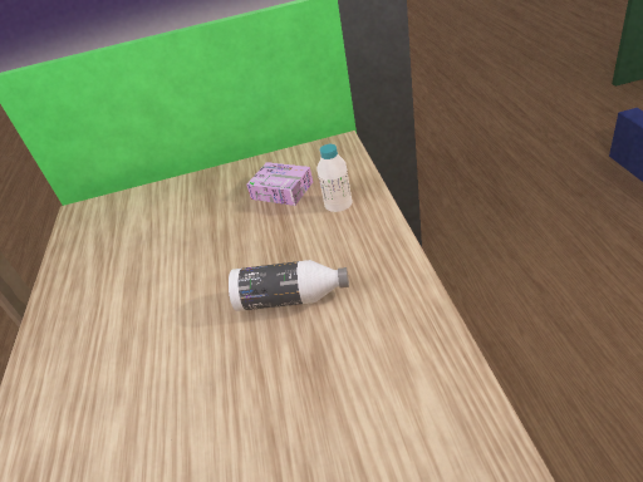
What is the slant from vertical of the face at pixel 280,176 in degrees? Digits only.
90
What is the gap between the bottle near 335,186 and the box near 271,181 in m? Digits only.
0.053
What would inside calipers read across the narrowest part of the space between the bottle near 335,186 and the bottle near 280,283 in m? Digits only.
0.180
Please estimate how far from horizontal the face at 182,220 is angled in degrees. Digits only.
0
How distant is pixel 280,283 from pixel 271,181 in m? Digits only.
0.309
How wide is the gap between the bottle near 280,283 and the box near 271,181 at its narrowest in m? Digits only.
0.212
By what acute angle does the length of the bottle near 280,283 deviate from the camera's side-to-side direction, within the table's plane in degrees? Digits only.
1
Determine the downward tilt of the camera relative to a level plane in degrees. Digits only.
39
